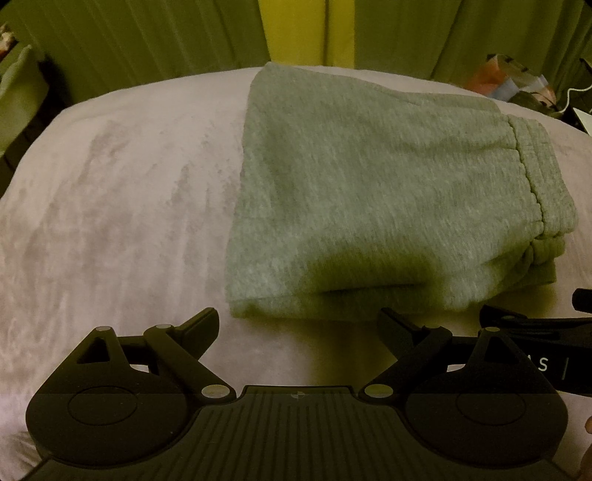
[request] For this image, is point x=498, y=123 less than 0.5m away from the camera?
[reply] Yes.
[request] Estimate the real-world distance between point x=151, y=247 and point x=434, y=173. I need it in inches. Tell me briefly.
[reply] The direct distance between point x=151, y=247 and point x=434, y=173 works out to 12.8in.
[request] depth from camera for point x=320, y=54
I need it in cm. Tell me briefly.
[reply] Point x=320, y=54 sits 94.0cm from the camera.
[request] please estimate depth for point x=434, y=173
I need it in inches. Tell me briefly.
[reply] From the lens, point x=434, y=173 is about 9.6in away.
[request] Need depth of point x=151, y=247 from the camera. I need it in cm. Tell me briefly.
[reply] The camera is separated from point x=151, y=247 by 30.5cm.
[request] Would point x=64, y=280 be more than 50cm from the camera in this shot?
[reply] No.
